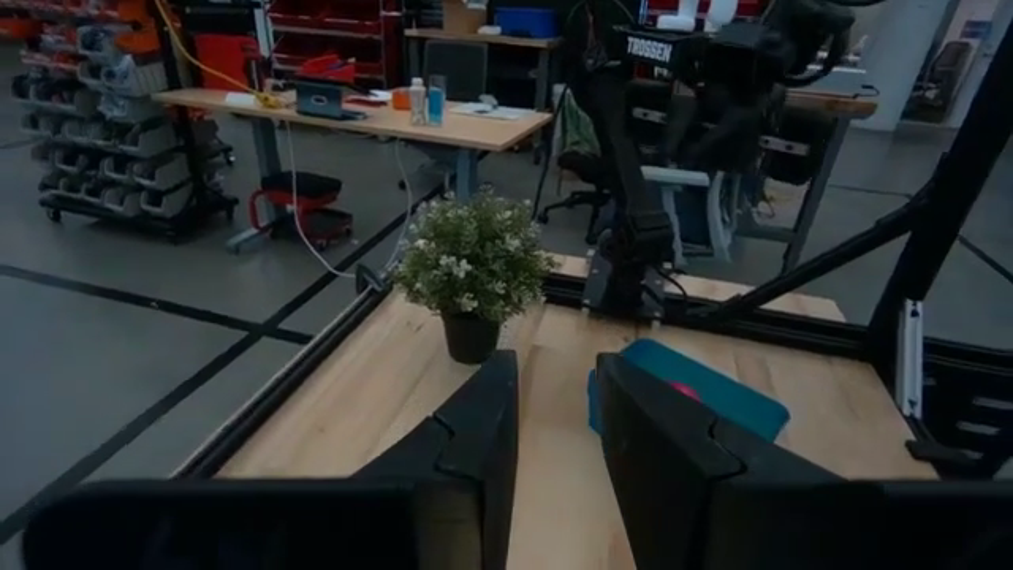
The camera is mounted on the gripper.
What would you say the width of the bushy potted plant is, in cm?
16
